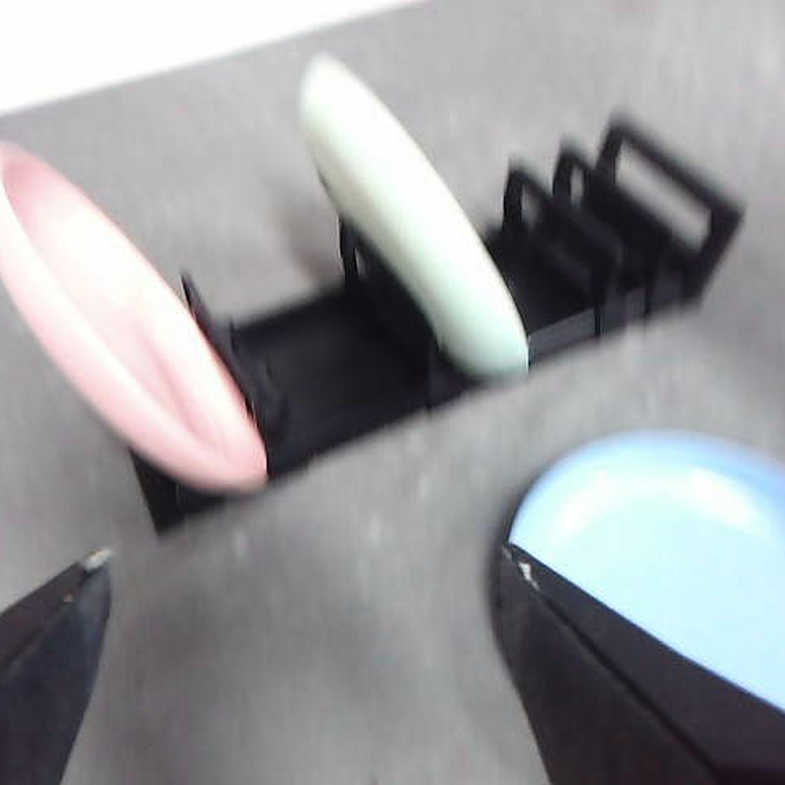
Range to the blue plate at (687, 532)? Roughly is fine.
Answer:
0.41 meters.
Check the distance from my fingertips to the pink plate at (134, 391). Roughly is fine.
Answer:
0.19 meters.
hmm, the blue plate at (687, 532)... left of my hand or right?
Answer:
Right.
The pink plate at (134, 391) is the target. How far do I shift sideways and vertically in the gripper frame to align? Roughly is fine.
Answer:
0.07 meters to the left, 0.03 meters down.
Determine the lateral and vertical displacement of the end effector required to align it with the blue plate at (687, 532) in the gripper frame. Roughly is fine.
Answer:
0.21 meters to the right, 0.15 meters down.
